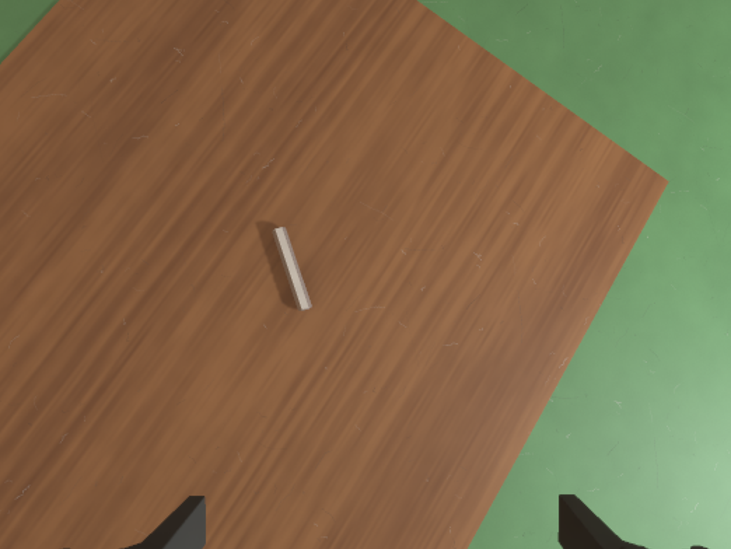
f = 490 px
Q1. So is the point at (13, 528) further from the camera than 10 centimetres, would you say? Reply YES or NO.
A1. YES

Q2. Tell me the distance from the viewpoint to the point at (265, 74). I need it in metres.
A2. The camera is 0.293 metres from the point at (265, 74).

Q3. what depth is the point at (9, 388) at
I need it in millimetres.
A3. Looks like 252 millimetres.

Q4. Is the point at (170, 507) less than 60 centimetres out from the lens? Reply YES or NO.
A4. YES

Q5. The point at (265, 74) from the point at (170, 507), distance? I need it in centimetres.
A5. Roughly 24.5 centimetres in a straight line.

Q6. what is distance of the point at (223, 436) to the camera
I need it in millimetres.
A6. The depth is 260 millimetres.

